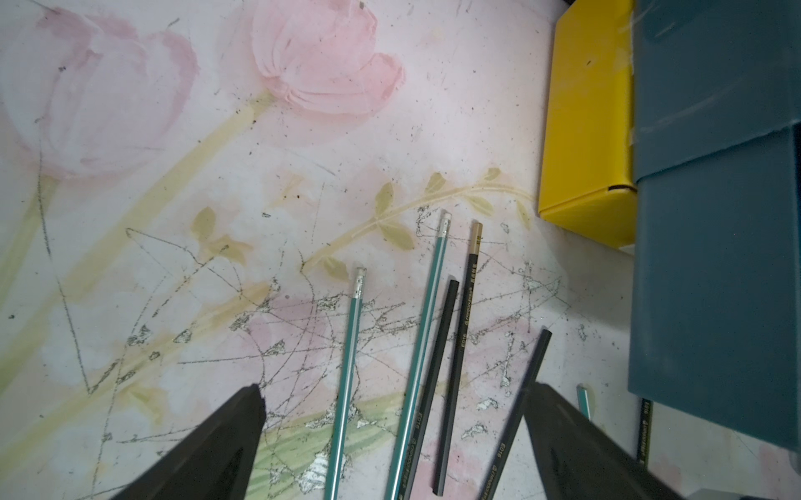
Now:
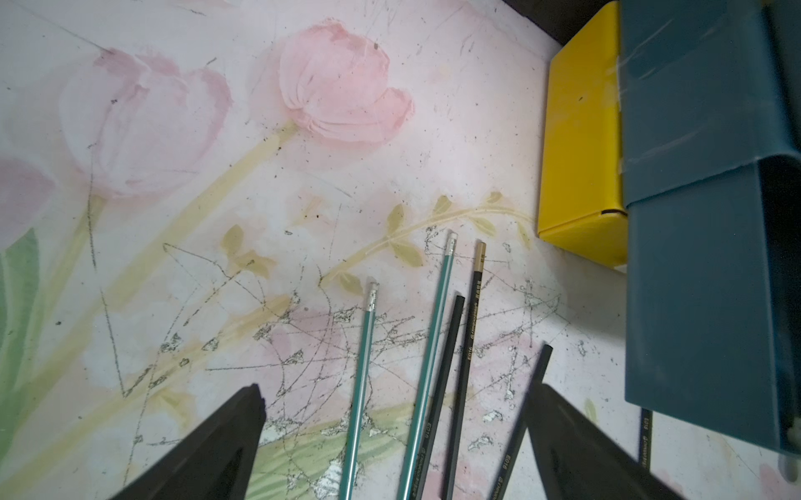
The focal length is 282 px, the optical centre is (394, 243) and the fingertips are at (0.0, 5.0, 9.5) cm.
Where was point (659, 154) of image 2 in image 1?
[676, 121]
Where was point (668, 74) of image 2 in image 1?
[690, 29]
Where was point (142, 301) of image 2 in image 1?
[104, 291]
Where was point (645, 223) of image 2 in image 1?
[657, 200]
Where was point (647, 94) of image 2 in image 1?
[664, 53]
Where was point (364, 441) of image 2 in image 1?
[351, 433]
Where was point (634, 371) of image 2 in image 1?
[639, 361]
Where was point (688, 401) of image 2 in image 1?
[697, 394]
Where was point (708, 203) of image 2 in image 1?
[731, 176]
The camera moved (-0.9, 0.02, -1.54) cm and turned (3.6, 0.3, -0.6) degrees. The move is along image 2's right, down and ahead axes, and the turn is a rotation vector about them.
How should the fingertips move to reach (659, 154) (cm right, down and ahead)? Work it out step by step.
Match in image 1: (676, 121)
Lens distortion: small
Corrected for the turn = (676, 121) rotated by (-3.6, -0.3, 0.6) degrees = (667, 145)
Disparity in y = 145 − 154 = -9 px, too small to triangulate
Estimated depth ≈ 18.1 cm
Right of the camera ≈ 17.1 cm
Down from the camera ≈ -5.4 cm
From the fingertips = (right, down, depth) − fingertips = (17.1, -5.4, 18.1) − (0.0, 5.0, 9.5) = (17.1, -10.4, 8.6) cm
Between the fingers? no
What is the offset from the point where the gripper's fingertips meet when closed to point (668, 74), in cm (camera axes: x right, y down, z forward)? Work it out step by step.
Match in image 1: (690, 29)
Lens distortion: small
Corrected for the turn = (690, 29) rotated by (-3.6, -0.3, 0.6) degrees = (676, 60)
Disparity in y = 60 − 74 = -14 px
Pixels from centre = 60 − 243 = -183 px
Depth = (focal length × move down − pixels from centre × move ahead) ÷ disparity = (282 × 0.02 − (-183) × (-1.54)) ÷ (-14) = (5.64 − 281.82) ÷ (-14) = -276.18 ÷ (-14) = 19.7 cm
Right of the camera ≈ 19.3 cm
Down from the camera ≈ -11.1 cm
From the fingertips = (right, down, depth) − fingertips = (19.3, -11.1, 19.7) − (0.0, 5.0, 9.5) = (19.3, -16.1, 10.2) cm
Between the fingers? no
